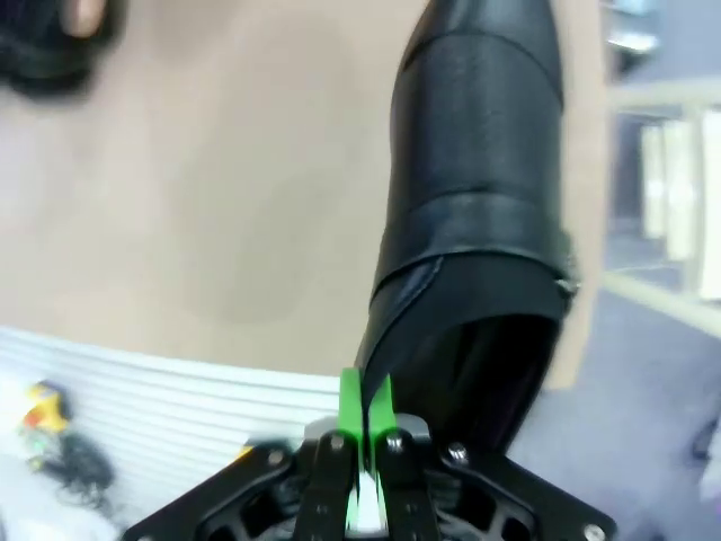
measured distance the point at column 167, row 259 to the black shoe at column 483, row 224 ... 35 cm
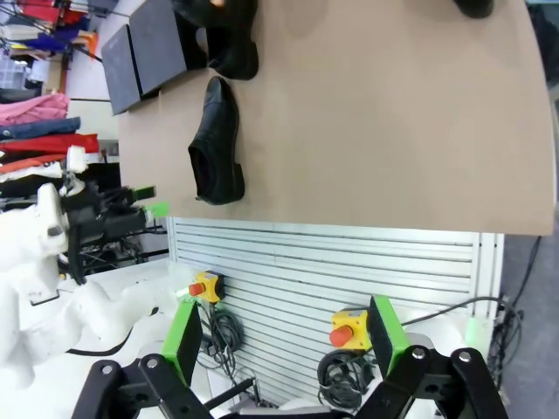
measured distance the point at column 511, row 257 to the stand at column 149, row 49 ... 150 cm
